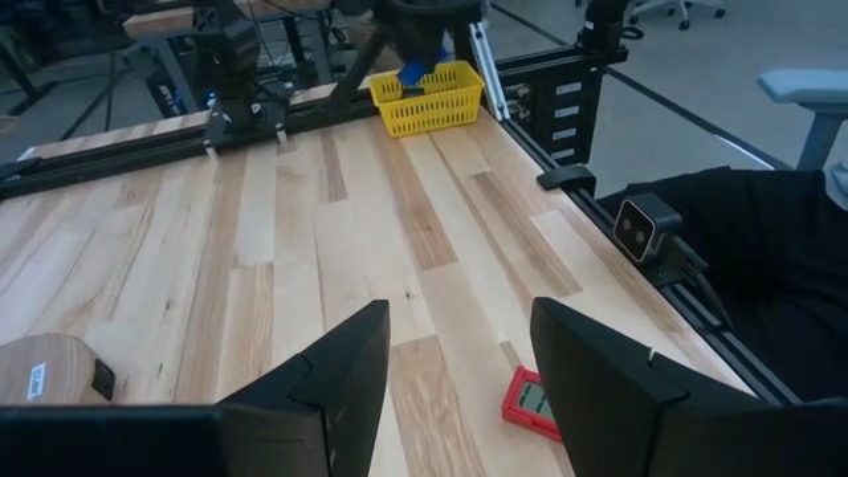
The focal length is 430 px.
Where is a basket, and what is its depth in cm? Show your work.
Location: (445, 107)
Endpoints: (378, 108), (483, 87)
Span in the image = sqrt((483 - 378)**2 + (108 - 87)**2) = 107 px
True span ~ 15.0 cm
Distance from the camera = focal length * true span / span in the image = 430 * 15.0 / 107 = 60.3 cm
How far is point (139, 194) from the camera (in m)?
0.589
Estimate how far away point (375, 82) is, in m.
0.650
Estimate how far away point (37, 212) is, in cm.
58.3
